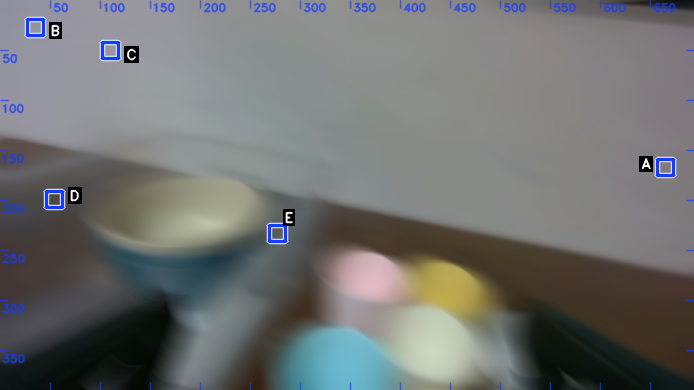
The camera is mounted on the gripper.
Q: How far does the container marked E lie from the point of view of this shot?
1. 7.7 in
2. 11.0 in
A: 2. 11.0 in
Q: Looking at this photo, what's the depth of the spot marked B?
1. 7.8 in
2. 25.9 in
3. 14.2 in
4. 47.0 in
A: 2. 25.9 in
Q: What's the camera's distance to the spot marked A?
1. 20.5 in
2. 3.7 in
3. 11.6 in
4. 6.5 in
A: 1. 20.5 in
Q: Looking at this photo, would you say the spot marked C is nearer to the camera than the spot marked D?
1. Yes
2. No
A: 2. No
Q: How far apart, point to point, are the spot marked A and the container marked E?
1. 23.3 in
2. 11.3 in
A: 1. 23.3 in
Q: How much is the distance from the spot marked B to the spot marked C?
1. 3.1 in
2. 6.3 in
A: 2. 6.3 in
